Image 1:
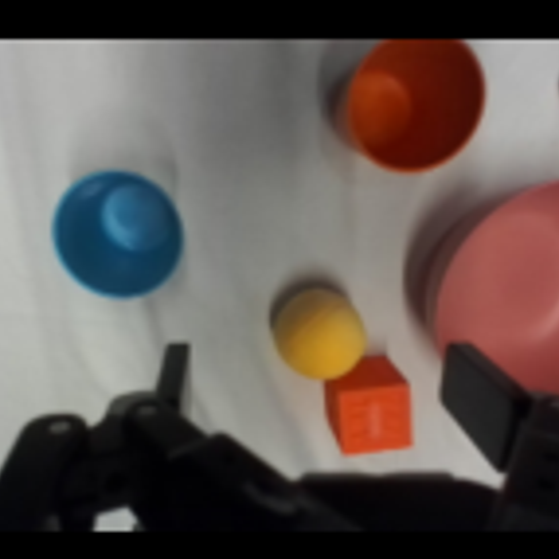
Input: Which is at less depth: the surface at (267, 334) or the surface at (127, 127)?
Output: surface at (127, 127)
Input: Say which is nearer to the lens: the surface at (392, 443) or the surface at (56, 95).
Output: surface at (56, 95)
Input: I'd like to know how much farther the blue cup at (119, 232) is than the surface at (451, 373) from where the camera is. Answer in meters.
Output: 0.201
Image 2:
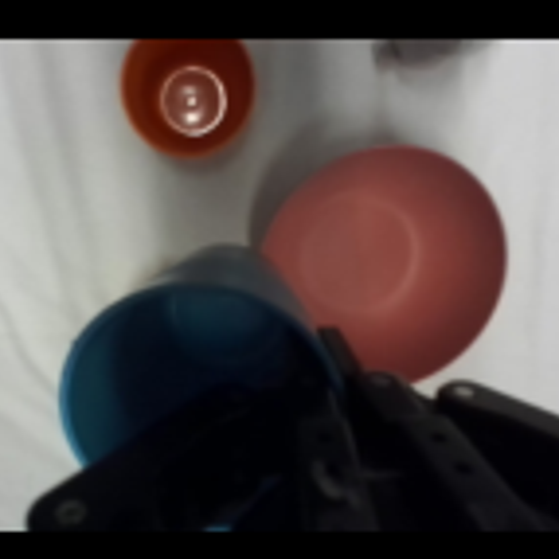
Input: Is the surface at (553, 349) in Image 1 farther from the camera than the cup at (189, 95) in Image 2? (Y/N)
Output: Y.
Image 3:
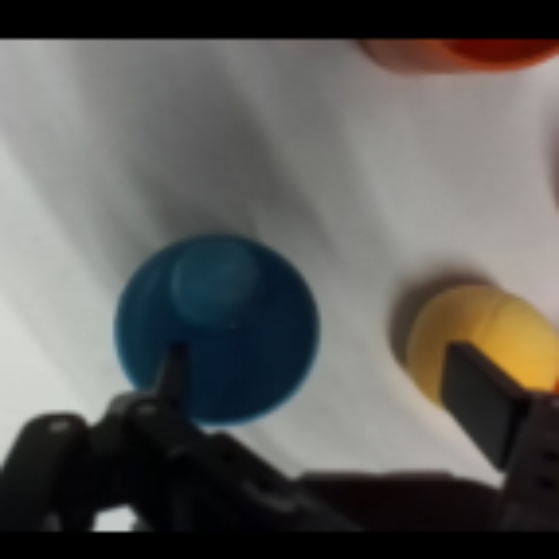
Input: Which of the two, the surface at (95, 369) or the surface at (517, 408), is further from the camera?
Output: surface at (95, 369)
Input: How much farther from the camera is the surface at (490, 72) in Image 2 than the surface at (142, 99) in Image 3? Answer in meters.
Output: 0.140
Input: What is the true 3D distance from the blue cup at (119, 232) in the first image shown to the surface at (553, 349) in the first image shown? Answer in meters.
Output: 0.361
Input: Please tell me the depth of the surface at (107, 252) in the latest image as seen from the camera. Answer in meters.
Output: 0.253
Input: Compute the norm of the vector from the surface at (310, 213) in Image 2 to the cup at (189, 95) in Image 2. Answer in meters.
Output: 0.126
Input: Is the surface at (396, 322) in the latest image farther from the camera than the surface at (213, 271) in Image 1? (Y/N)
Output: N.
